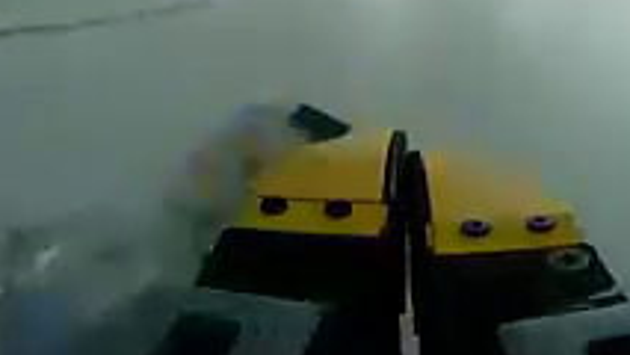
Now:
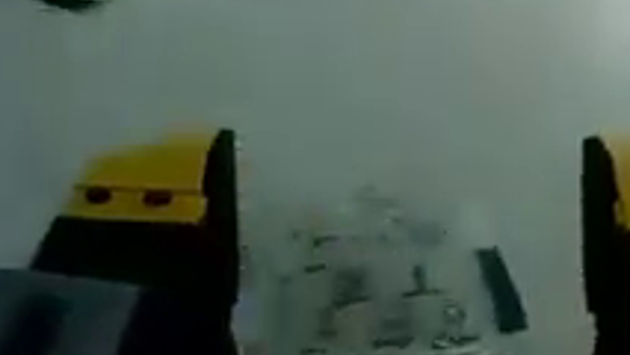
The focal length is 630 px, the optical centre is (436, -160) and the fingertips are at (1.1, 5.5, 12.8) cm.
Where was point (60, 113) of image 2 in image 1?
out of view
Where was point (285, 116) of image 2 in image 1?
[114, 150]
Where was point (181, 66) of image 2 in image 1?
[0, 148]
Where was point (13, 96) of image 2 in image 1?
out of view
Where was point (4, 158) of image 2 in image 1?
out of view
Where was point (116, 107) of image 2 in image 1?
out of view
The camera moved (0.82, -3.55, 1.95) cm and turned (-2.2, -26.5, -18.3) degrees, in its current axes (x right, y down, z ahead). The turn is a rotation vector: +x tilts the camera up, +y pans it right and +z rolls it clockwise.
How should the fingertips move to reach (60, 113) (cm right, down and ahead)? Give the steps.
Same point in image 1: out of view, so can't triangulate
Depth ≈ 22.3 cm
Right of the camera ≈ -16.7 cm
Down from the camera ≈ 12.1 cm
Offset = (right, down, depth) - fingertips = (-16.7, 12.1, 22.3) - (1.1, 5.5, 12.8) = (-17.8, 6.6, 9.5) cm
Would the fingertips close on that exact spot? no
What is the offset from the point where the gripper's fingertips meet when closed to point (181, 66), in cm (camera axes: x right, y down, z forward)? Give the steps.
Same point in image 1: (0, 148)
Lens distortion: too large to triangulate
Depth ≈ 29.6 cm
Right of the camera ≈ -13.4 cm
Down from the camera ≈ 11.9 cm
Offset = (right, down, depth) - fingertips = (-13.4, 11.9, 29.6) - (1.1, 5.5, 12.8) = (-14.5, 6.4, 16.8) cm
Would the fingertips close on that exact spot? no
